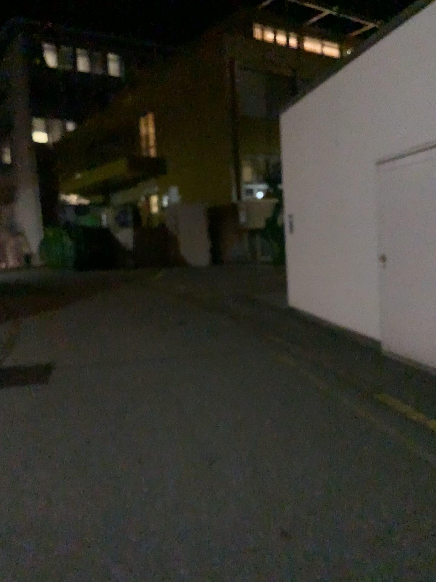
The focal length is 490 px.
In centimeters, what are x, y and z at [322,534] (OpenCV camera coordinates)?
(51, 121, 238)

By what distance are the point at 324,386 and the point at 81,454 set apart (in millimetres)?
2285

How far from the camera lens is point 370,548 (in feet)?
7.49

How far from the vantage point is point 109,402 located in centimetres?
424

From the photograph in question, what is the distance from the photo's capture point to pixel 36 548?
2340mm

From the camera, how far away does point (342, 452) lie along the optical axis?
324 centimetres

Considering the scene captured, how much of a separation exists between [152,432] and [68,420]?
731mm

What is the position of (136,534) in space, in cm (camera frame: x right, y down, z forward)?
(-40, 123, 243)

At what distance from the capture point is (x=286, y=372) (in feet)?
16.3

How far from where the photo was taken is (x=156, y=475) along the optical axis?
2.99 meters

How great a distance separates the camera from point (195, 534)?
241 centimetres

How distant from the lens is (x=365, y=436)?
11.4 feet

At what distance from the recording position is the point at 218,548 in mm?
2309

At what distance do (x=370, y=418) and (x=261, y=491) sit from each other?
4.52ft

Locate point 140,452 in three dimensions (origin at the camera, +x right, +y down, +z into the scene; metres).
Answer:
(-0.51, 1.12, 3.30)
